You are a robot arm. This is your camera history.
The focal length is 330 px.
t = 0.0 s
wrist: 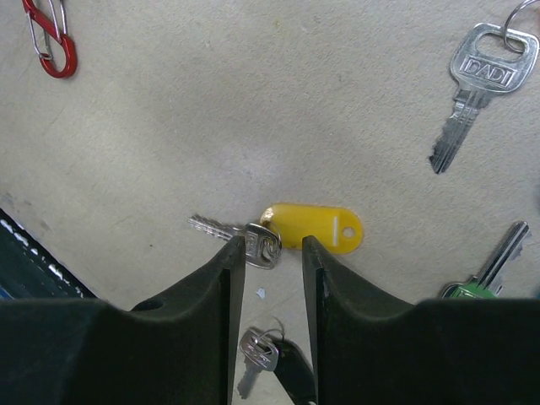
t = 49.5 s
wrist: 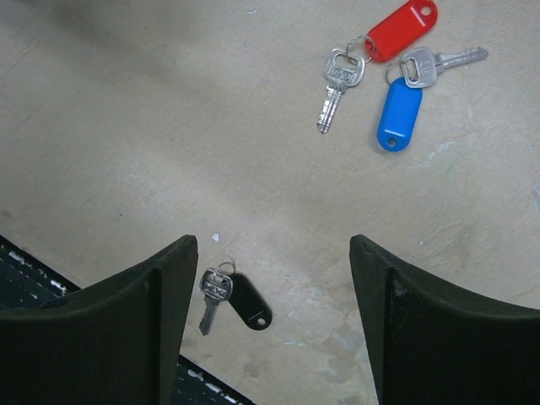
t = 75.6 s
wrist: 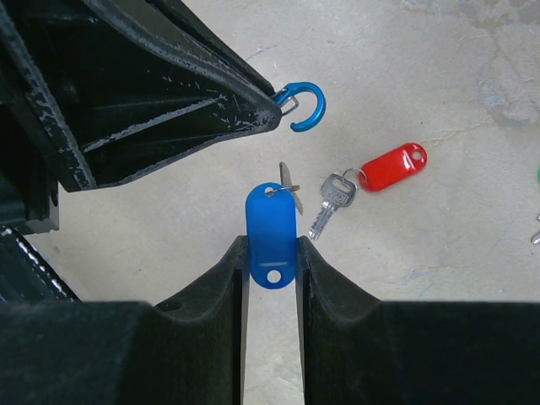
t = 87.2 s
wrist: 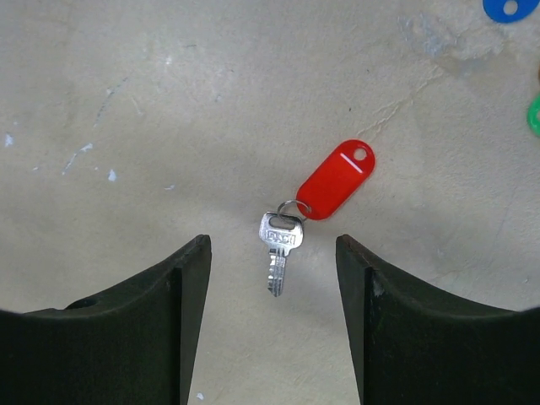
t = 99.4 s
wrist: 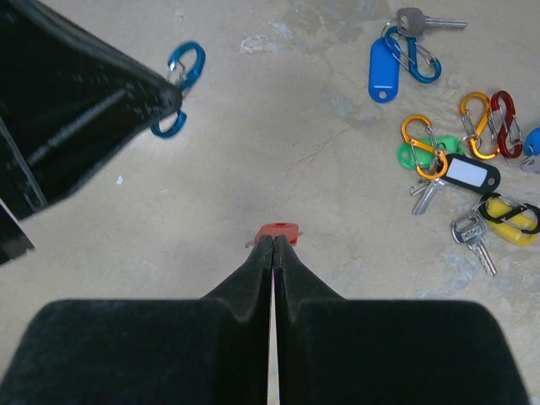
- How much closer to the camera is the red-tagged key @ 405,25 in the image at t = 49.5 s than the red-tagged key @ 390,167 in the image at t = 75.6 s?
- 0.03 m
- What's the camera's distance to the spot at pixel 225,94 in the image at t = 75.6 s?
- 0.12 m
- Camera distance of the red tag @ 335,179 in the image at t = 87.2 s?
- 0.17 m
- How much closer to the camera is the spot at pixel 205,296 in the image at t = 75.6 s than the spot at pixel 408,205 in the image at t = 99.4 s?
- 0.18 m
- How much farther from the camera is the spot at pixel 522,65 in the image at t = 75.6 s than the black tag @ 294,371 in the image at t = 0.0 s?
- 0.03 m
